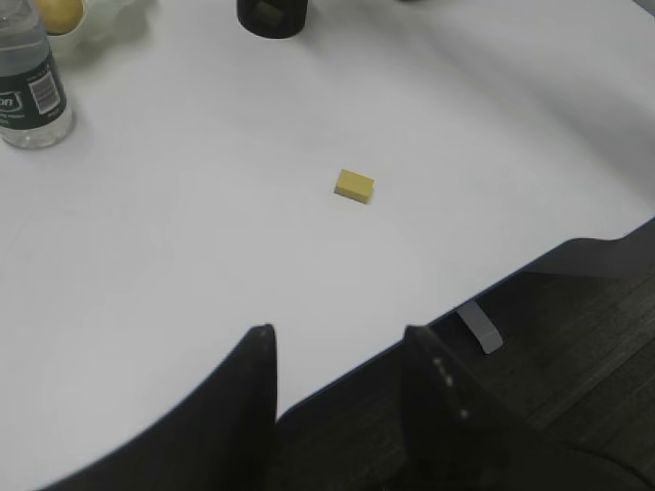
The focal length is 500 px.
* **point (115, 400) depth value:** 31.8 centimeters
* **point (355, 368) depth:** 35.6 centimeters
* **how much farther point (343, 24) is than point (492, 253):** 15.8 centimeters
* **closest between point (198, 210) and point (54, 24):** point (198, 210)
* **range point (54, 24) to point (343, 24):** 30.1 centimeters
